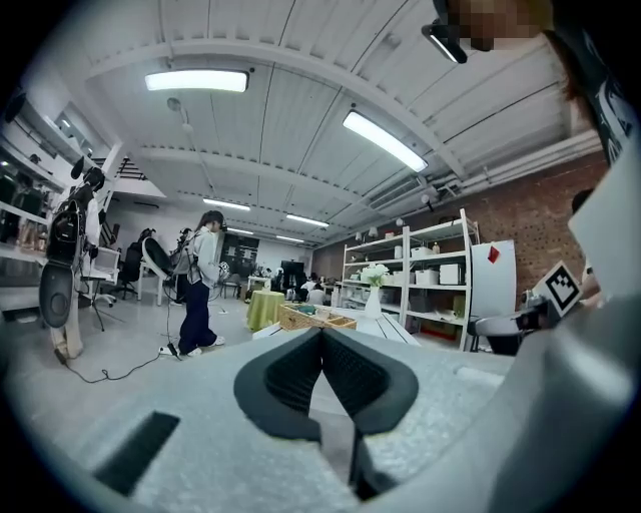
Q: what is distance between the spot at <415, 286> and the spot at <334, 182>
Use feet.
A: 8
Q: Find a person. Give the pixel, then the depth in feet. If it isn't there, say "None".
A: <200, 281>, 4 feet
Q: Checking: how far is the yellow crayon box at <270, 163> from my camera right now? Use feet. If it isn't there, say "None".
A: None
